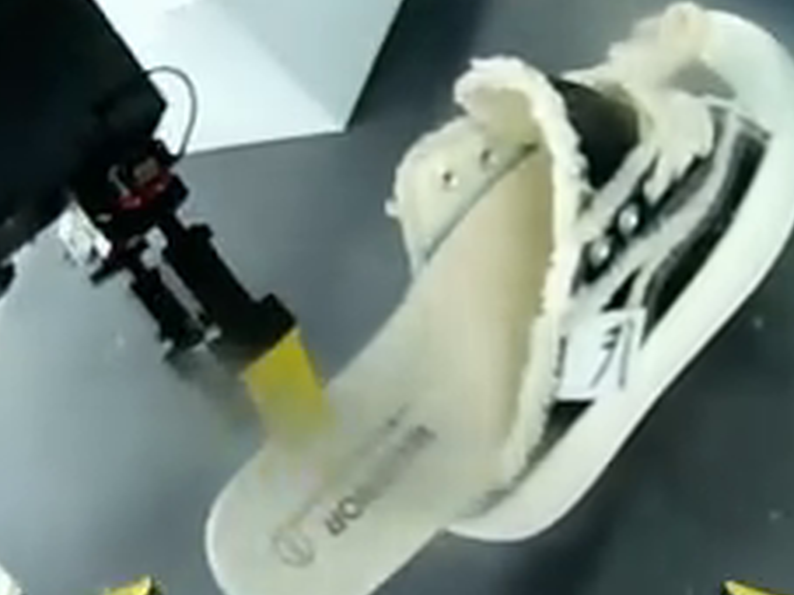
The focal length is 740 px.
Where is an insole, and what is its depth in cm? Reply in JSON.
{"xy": [344, 505], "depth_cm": 26.2}
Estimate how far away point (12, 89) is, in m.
0.194
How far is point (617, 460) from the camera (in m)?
0.297
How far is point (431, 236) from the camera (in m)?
0.288
